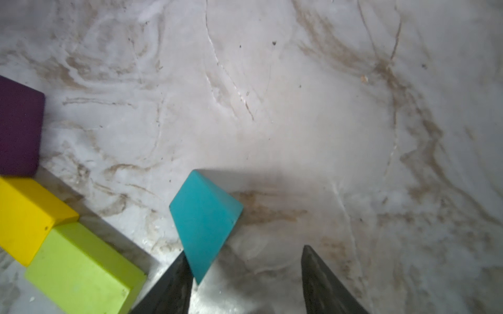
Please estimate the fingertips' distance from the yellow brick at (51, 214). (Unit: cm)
~12 cm
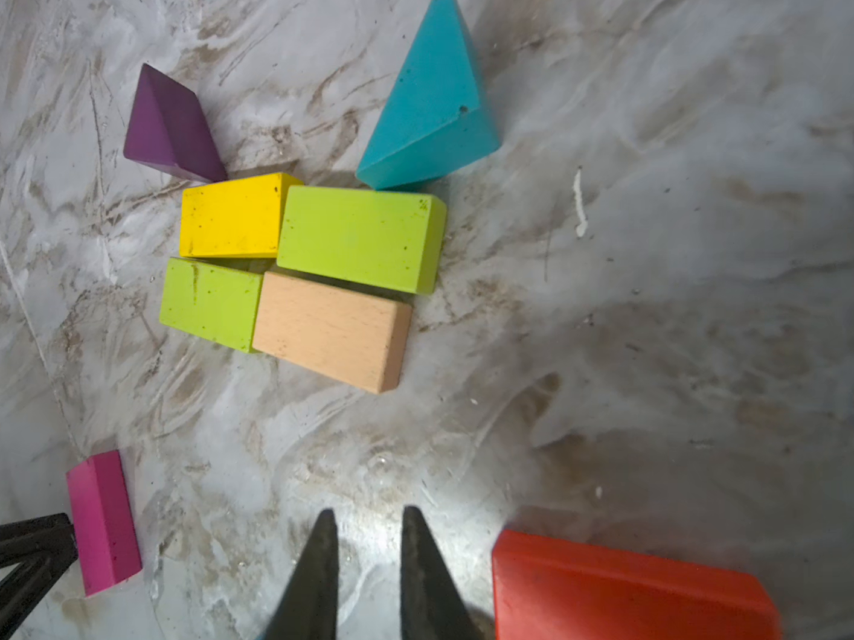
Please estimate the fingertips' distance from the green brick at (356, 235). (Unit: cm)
~8 cm
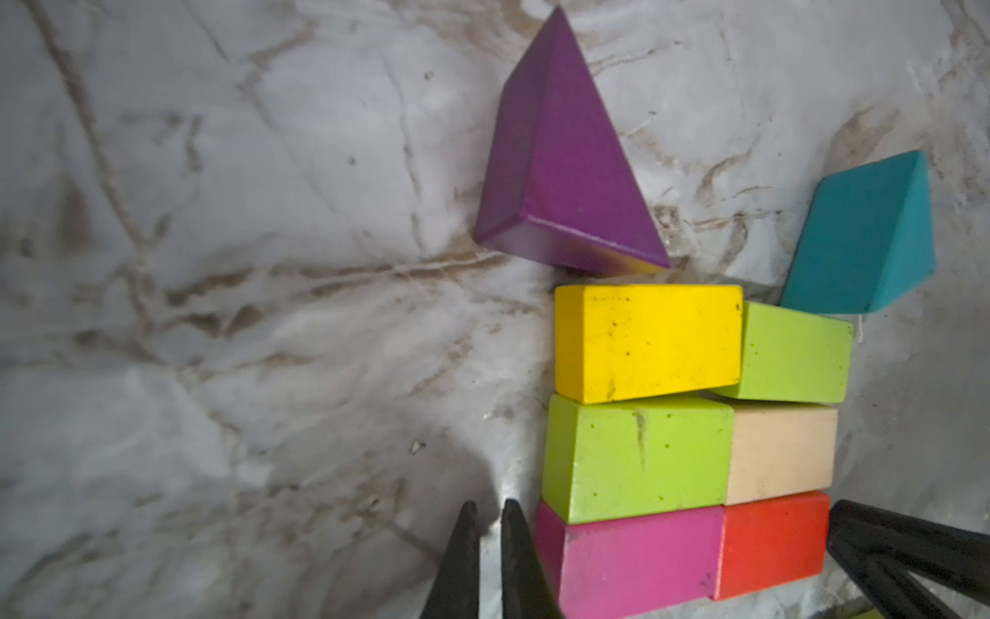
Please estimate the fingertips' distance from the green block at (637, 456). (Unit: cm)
~4 cm
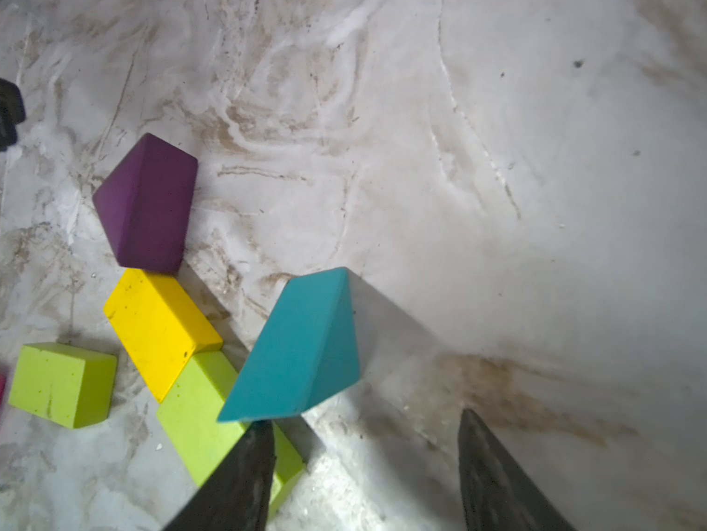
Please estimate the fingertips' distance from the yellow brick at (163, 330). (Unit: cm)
~10 cm
